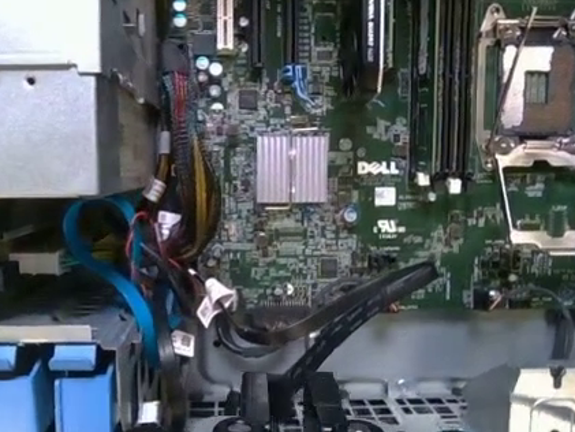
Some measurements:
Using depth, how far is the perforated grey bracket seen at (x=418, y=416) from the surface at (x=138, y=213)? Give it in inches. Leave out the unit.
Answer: 8.6
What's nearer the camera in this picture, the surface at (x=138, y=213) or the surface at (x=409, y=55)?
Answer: surface at (x=138, y=213)
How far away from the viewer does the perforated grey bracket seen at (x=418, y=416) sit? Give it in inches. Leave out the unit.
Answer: 13.5
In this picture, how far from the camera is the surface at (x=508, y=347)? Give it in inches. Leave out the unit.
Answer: 15.0
